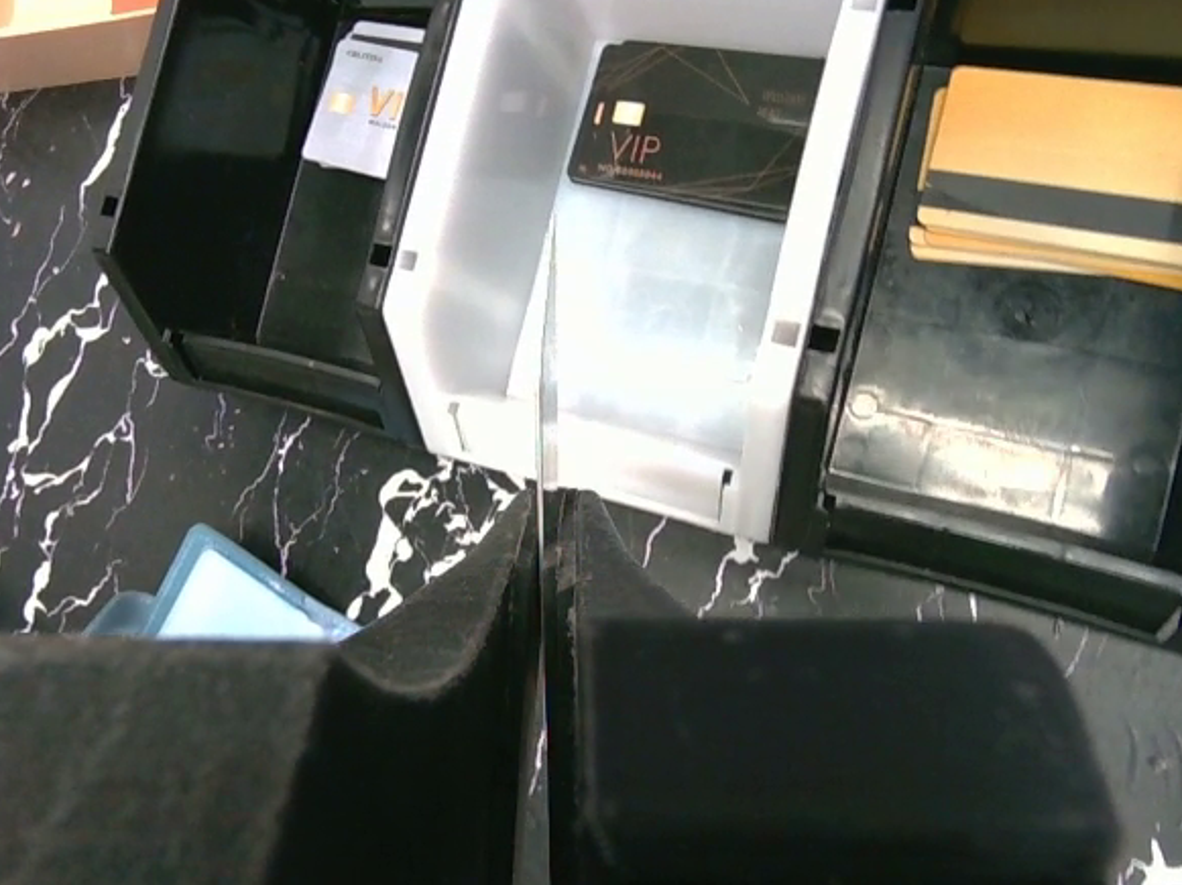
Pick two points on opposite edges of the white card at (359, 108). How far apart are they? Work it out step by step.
Actual size ≈ 6.3 cm
Opposite edges: (343, 170), (381, 24)
Size in pixels = √((381 − 343)² + (170 − 24)²) = 151 px
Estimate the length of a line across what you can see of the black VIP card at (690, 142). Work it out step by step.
Actual size ≈ 5.7 cm
Opposite edges: (678, 203), (709, 49)
Size in pixels = √((709 − 678)² + (203 − 49)²) = 157 px
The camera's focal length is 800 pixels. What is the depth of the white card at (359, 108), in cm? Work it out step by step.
Depth = focal length × actual size / size in pixels = 800 × 6.3 / 151 = 33.4 cm
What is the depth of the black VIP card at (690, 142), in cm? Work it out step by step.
Depth = focal length × actual size / size in pixels = 800 × 5.7 / 157 = 29.0 cm
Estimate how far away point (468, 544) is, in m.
0.306
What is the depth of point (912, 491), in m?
0.258
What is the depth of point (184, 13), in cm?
27.6
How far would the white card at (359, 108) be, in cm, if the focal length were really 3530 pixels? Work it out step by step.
Depth = focal length × actual size / size in pixels = 3530 × 6.3 / 151 = 147.3 cm
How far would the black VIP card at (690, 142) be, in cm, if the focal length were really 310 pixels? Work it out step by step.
Depth = focal length × actual size / size in pixels = 310 × 5.7 / 157 = 11.3 cm
